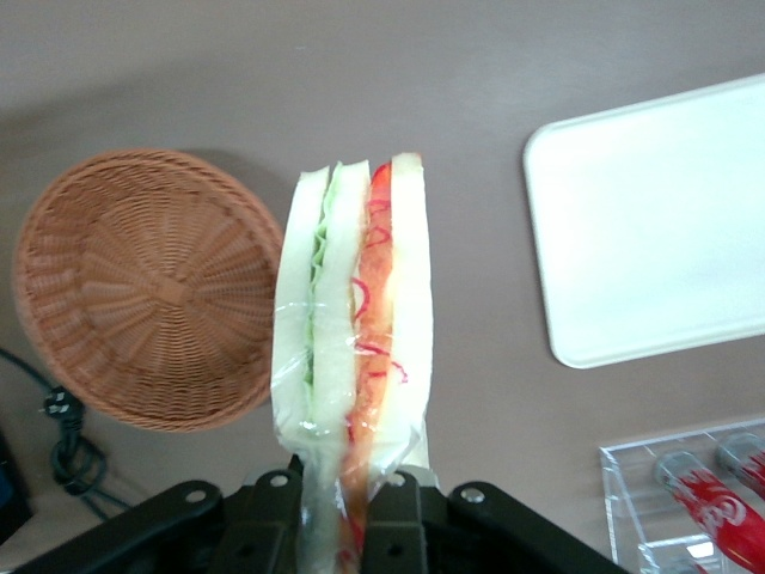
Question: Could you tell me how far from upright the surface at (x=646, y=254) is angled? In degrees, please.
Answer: 90

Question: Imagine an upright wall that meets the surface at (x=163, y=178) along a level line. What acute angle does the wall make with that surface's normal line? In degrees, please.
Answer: 60

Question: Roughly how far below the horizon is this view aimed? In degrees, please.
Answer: 76

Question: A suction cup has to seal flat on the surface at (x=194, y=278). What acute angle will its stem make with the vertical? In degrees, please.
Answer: 4

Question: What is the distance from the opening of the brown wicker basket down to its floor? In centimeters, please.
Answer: 4.4

